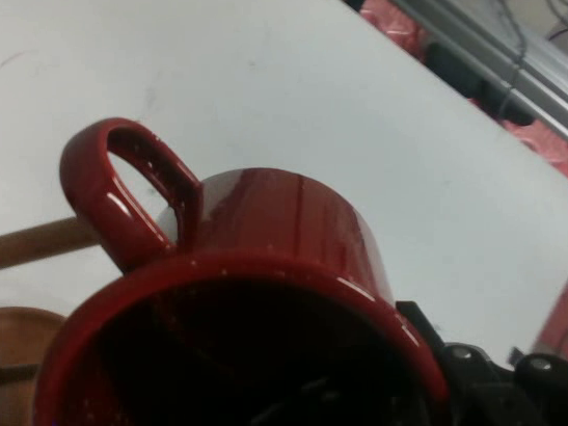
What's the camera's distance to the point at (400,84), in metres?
0.644 m
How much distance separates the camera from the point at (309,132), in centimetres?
58.7 cm
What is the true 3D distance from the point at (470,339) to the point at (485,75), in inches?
18.0 in
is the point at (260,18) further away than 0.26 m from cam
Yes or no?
Yes
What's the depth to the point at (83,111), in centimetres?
53.6 cm
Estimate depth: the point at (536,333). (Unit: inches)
21.7 in
